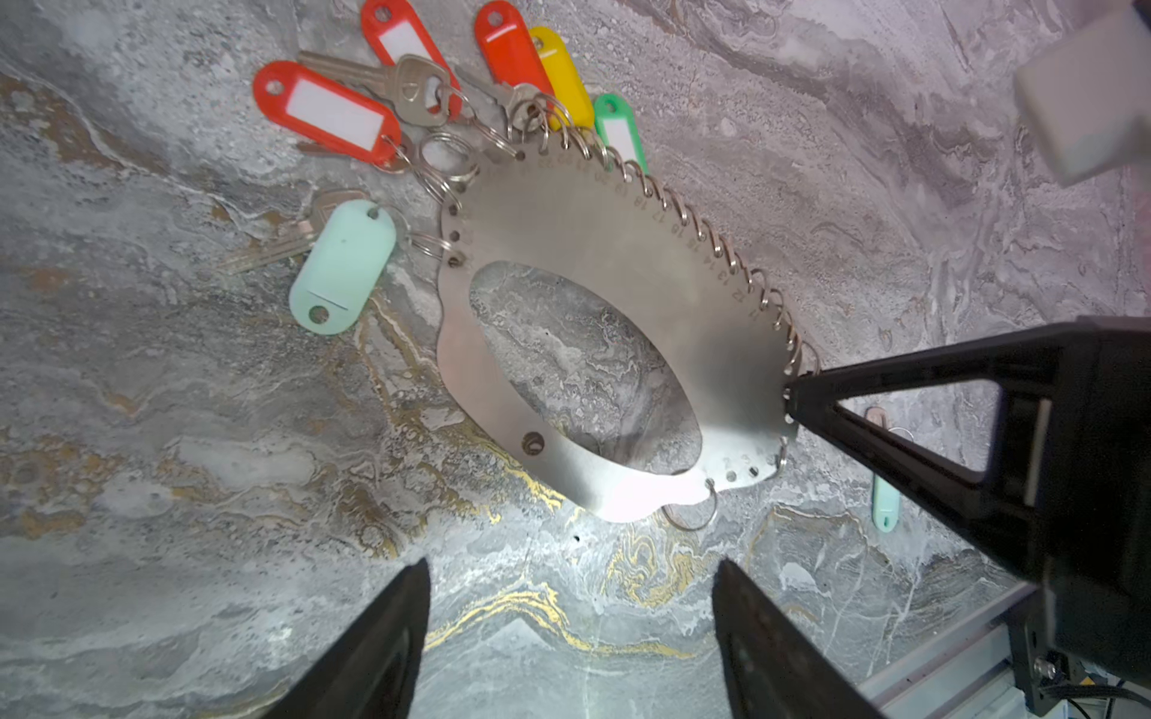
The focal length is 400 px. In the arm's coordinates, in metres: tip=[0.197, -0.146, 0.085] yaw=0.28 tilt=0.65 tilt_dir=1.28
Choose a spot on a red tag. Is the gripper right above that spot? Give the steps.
Red tag: pixel (301, 100)
Going straight down, the gripper lands at: (494, 499)
Error right in the image ≈ -0.071 m
Error up in the image ≈ 0.141 m
Image right, in the arm's axes = (cos(yaw), sin(yaw)) = (cos(0.28), sin(0.28)) = (0.961, 0.276)
Image up, in the arm's axes = (-sin(yaw), cos(yaw)) = (-0.276, 0.961)
Move = error right * image right + error up * image up = -0.071 * (0.961, 0.276) + 0.141 * (-0.276, 0.961) = (-0.107, 0.116) m
Target = tip + move = (0.197, -0.146) + (-0.107, 0.116) = (0.090, -0.030) m
Distance to move = sqrt((-0.107)^2 + 0.116^2) = 0.158 m
Lined up (within 0.02 m)? 0.158 >= 0.02, so no
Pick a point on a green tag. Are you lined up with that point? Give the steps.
Green tag: pixel (353, 245)
Going straight down, the gripper lands at: (494, 499)
Error right in the image ≈ -0.053 m
Error up in the image ≈ 0.091 m
Image right, in the arm's axes = (cos(yaw), sin(yaw)) = (cos(0.28), sin(0.28)) = (0.961, 0.276)
Image up, in the arm's axes = (-sin(yaw), cos(yaw)) = (-0.276, 0.961)
Move = error right * image right + error up * image up = -0.053 * (0.961, 0.276) + 0.091 * (-0.276, 0.961) = (-0.076, 0.073) m
Target = tip + move = (0.197, -0.146) + (-0.076, 0.073) = (0.121, -0.073) m
Distance to move = sqrt((-0.076)^2 + 0.073^2) = 0.105 m
Lined up (within 0.02 m)? 0.105 >= 0.02, so no
